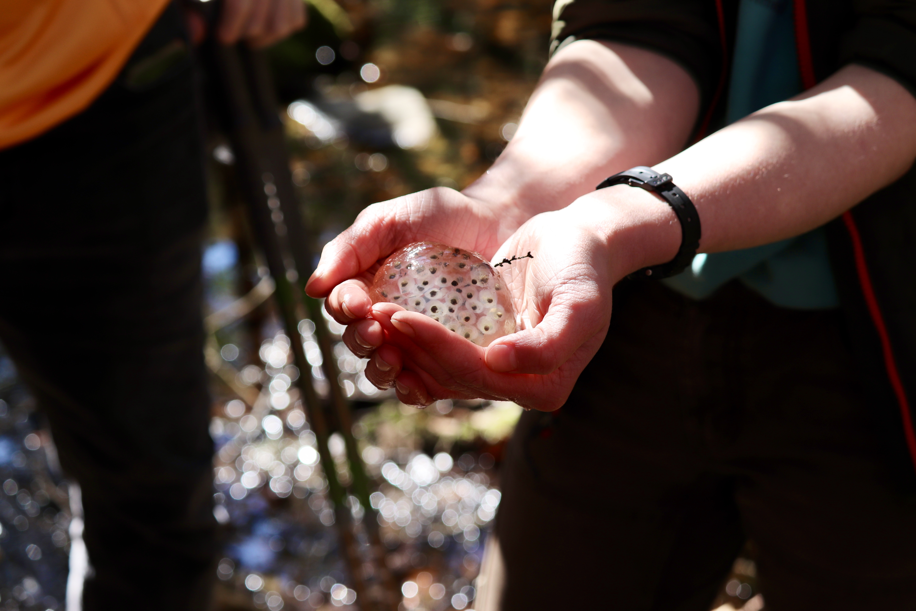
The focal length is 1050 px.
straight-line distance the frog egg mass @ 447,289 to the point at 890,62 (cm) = 26.8
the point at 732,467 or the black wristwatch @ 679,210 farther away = point at 732,467
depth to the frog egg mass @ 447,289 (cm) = 60.0
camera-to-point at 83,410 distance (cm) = 82.7
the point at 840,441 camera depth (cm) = 61.5
